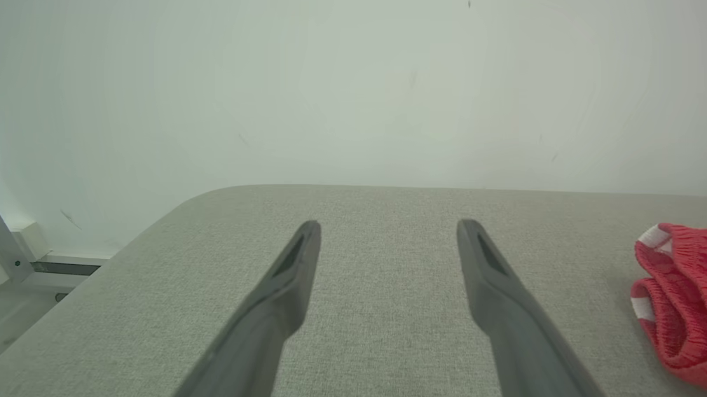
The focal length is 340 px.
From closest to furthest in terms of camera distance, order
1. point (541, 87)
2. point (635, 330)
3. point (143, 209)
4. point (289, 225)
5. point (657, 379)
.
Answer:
point (657, 379) < point (635, 330) < point (289, 225) < point (541, 87) < point (143, 209)

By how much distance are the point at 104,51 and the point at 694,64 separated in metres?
1.019

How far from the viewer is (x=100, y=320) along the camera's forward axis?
0.306 metres

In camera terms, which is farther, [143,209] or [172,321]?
[143,209]

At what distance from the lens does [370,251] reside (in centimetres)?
34.6

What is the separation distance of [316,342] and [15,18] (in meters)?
0.829

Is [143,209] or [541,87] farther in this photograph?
[143,209]

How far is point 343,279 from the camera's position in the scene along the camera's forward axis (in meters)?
0.312

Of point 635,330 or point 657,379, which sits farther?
point 635,330

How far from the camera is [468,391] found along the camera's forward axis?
0.706 feet

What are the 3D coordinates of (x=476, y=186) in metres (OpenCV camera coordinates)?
(0.238, -0.022, 0.649)

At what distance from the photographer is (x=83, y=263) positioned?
2.921 ft

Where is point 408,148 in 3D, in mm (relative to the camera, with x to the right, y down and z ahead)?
(103, -92, 633)

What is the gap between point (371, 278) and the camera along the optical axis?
309 millimetres

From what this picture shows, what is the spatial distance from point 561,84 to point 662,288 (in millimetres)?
429

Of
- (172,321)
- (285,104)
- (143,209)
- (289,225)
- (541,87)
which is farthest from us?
(143,209)

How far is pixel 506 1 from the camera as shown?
500 millimetres

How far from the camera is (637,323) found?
9.45 inches

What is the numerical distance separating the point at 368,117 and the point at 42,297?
86.9 cm

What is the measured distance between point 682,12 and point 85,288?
87.1 cm

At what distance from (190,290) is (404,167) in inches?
17.06

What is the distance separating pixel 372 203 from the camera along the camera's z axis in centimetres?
44.3

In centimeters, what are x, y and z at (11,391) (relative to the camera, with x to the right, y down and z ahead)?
(-24.6, 13.8, 25.1)
